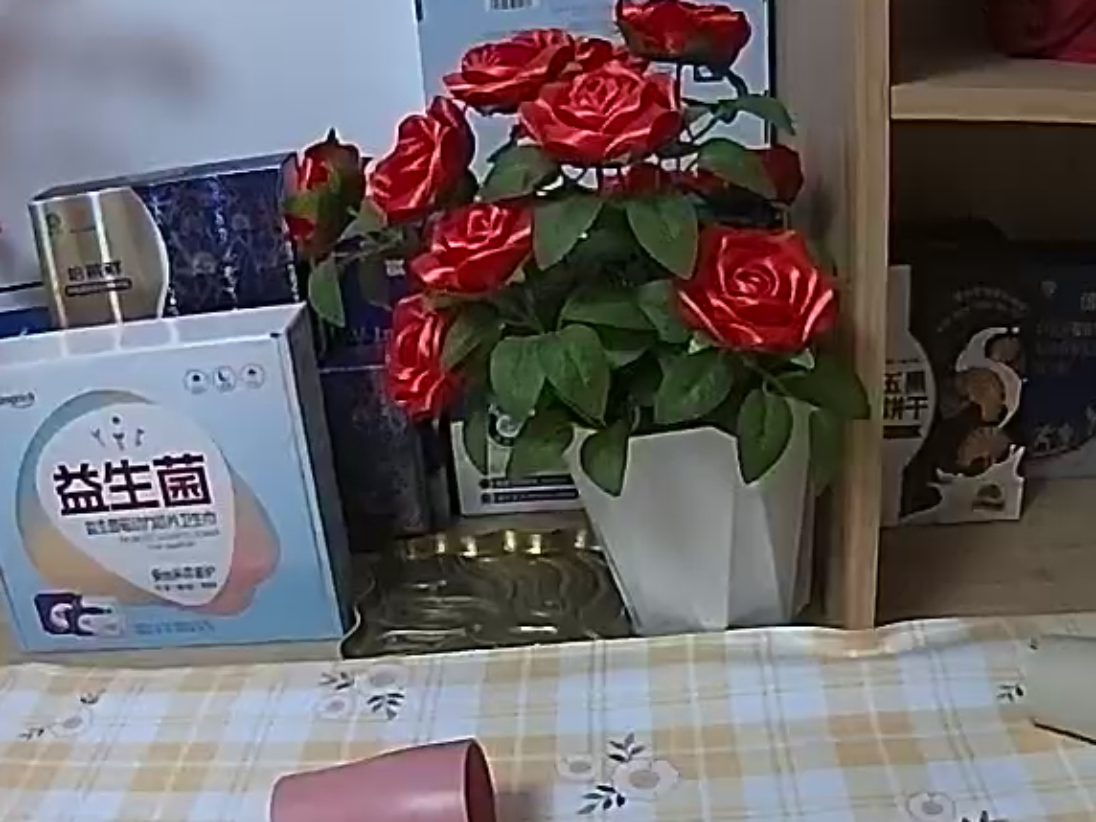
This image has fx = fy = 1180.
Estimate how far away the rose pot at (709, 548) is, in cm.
75.1
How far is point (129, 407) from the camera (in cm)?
75.3
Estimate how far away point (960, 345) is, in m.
0.887
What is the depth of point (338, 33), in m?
0.918
